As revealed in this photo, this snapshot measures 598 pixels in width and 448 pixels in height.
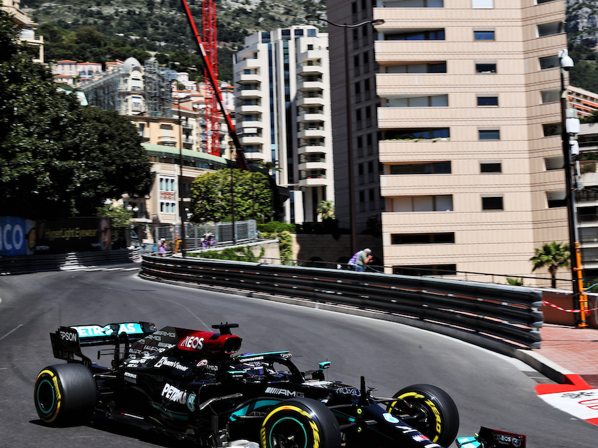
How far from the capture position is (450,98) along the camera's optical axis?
165 ft

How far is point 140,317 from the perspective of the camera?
736 inches

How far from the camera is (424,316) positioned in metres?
17.7

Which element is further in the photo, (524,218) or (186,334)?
(524,218)

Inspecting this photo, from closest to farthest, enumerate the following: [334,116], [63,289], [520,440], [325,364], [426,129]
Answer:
[520,440]
[325,364]
[63,289]
[426,129]
[334,116]

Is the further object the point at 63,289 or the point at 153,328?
the point at 63,289

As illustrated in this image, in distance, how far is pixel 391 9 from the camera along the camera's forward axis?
50.0 metres

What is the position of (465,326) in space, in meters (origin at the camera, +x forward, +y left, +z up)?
(15.99, -3.64, -2.25)

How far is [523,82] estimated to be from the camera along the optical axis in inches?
2032

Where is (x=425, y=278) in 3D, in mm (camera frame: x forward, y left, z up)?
(17763, -3070, -1338)

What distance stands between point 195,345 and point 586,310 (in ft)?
42.0

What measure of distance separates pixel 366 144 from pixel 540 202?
27.2 m

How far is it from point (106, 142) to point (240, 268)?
48.7 meters

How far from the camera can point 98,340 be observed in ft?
29.4

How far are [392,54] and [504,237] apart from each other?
48.4 ft

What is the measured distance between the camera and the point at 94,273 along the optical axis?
146ft

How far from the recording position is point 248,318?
18.4 m

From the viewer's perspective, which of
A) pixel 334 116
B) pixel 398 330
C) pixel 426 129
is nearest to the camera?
pixel 398 330

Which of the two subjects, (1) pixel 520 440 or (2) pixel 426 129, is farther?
(2) pixel 426 129

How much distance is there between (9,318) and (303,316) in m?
7.76

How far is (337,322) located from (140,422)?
11.0 metres

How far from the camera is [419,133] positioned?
167 feet

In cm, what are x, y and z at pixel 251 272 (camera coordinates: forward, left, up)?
(2679, 173, -179)
